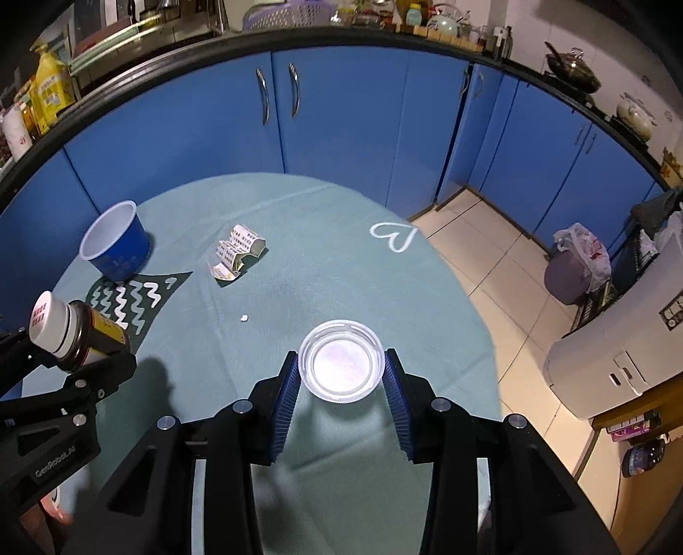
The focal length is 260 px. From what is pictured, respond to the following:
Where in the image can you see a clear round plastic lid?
(340, 361)

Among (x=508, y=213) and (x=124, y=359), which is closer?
(x=124, y=359)

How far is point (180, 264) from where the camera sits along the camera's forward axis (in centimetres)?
22.8

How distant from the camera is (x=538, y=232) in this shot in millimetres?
1060

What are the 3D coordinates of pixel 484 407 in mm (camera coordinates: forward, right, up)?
(157, 105, -86)

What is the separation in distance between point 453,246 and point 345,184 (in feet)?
2.046

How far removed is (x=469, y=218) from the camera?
1.183m

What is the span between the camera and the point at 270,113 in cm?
39.7

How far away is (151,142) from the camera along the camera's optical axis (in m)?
0.287

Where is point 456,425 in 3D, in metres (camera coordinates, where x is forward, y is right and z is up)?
(0.063, 0.033, -0.039)

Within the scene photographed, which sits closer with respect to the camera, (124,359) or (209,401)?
(124,359)

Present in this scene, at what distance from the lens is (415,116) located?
0.643 meters

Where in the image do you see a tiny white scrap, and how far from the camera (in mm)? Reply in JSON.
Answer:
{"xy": [244, 317], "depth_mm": 197}

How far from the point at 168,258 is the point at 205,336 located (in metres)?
0.112

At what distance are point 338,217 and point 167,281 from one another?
18.6 centimetres

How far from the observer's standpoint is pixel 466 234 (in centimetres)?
111.7

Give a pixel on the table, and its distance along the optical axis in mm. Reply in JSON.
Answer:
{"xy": [324, 265], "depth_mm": 228}

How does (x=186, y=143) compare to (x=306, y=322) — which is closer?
(x=306, y=322)

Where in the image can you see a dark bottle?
[91,337]

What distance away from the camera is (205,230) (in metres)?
0.254

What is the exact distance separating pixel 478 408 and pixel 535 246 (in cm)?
136.9
